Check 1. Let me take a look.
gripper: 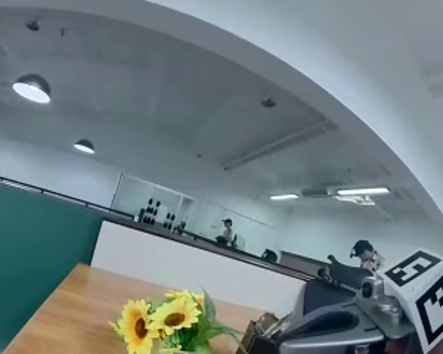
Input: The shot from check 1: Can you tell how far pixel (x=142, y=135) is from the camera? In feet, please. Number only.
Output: 18.3
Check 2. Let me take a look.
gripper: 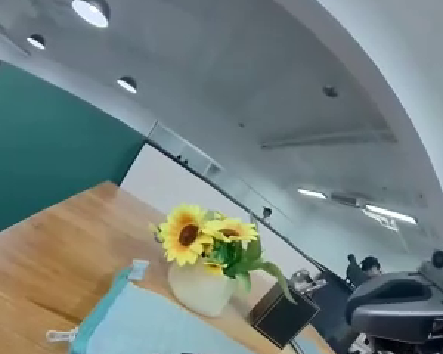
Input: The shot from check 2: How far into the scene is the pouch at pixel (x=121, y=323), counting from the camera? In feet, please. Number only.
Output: 0.5
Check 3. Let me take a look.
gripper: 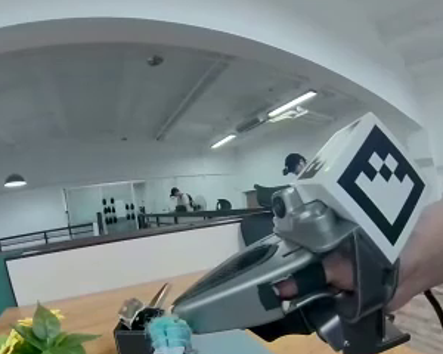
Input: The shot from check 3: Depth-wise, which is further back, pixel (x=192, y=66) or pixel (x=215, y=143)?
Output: pixel (x=215, y=143)
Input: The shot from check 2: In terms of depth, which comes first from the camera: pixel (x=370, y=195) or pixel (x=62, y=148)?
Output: pixel (x=62, y=148)
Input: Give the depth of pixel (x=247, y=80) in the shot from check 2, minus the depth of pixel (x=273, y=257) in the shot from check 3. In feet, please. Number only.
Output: 13.9
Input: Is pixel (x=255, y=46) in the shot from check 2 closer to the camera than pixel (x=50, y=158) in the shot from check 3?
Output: Yes.
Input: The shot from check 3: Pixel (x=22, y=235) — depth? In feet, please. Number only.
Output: 12.9
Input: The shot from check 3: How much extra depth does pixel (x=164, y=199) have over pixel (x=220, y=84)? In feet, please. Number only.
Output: 4.2
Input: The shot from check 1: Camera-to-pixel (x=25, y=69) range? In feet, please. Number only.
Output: 9.8
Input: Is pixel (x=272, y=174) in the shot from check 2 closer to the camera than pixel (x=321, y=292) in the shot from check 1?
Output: No.
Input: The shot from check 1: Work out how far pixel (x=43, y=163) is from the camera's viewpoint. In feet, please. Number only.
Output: 15.5
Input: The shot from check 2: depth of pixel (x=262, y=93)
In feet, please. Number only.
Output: 14.8
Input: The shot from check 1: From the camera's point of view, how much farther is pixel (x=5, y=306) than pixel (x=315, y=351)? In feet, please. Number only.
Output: 1.3
